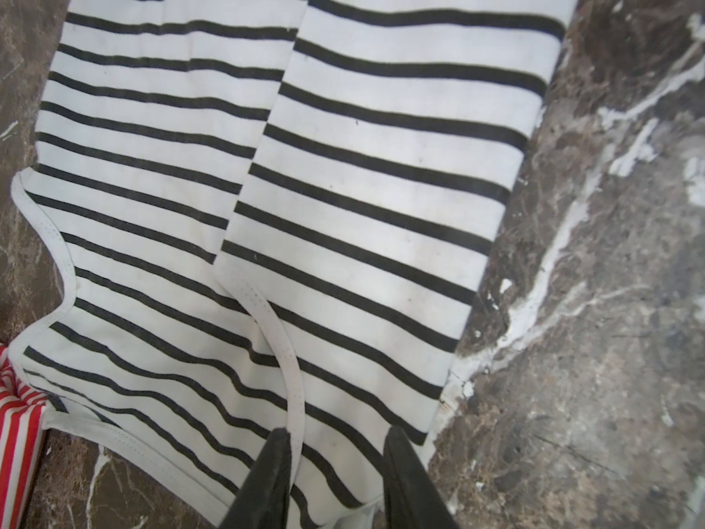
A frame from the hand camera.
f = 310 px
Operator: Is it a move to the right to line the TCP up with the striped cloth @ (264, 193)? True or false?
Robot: False
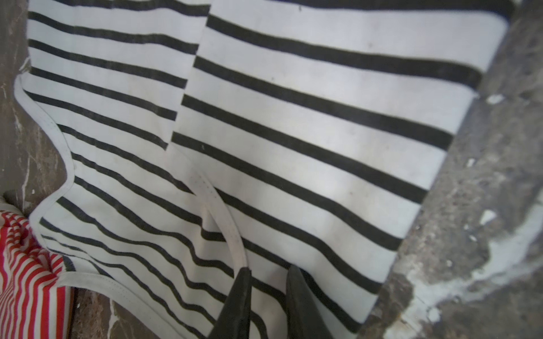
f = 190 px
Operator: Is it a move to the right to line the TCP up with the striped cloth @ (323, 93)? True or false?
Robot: True
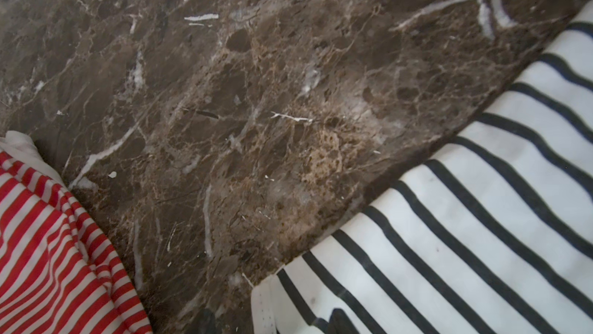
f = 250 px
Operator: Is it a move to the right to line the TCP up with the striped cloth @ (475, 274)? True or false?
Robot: True
